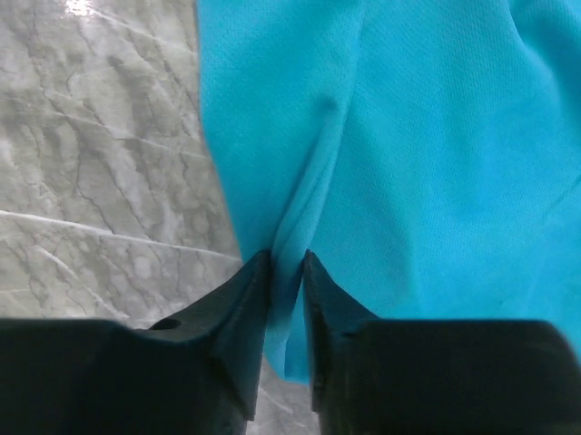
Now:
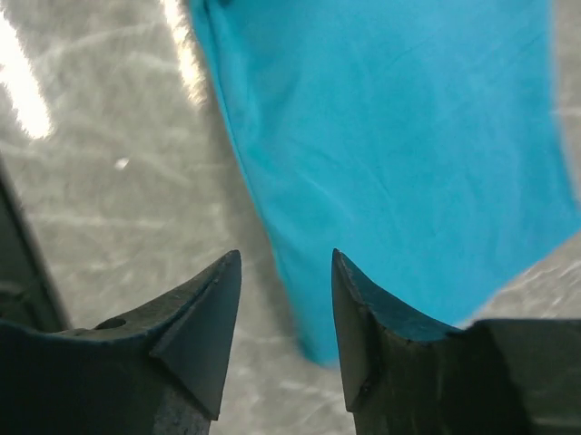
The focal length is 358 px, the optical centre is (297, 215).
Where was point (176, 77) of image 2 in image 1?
out of view
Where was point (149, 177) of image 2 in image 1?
out of view
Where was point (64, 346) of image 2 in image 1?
on the gripper
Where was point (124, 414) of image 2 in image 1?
on the gripper
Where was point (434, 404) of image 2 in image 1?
on the gripper
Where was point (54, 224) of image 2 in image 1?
out of view
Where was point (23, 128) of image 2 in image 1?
out of view
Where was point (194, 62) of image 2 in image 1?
out of view
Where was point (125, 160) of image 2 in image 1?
out of view
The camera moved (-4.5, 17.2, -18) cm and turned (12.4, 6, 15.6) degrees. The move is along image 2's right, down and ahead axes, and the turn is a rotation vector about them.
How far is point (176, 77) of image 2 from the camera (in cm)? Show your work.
Same point in image 1: out of view, so can't triangulate
Depth by eye ≈ 28.3 cm
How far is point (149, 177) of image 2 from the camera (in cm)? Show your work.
Same point in image 1: out of view, so can't triangulate
Depth by eye ≈ 28.2 cm
